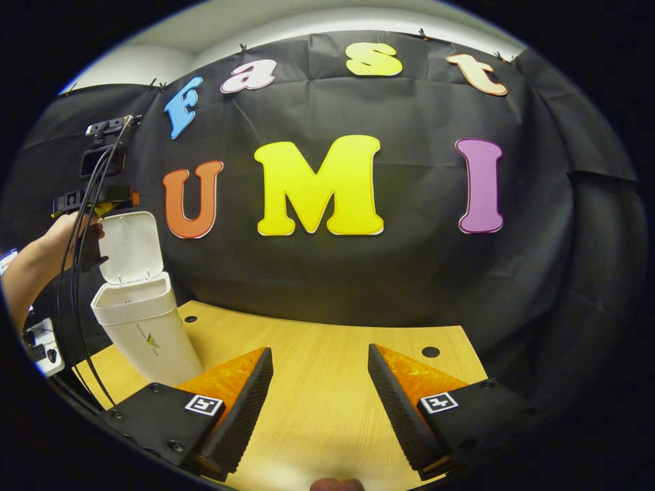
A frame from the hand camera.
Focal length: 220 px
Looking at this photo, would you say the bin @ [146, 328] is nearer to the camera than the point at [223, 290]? yep
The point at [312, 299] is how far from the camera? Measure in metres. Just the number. 0.664
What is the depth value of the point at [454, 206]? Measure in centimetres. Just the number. 49.1
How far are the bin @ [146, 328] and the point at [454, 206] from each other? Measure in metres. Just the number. 0.785
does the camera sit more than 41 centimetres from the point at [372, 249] yep
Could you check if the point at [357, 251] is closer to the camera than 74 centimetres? yep
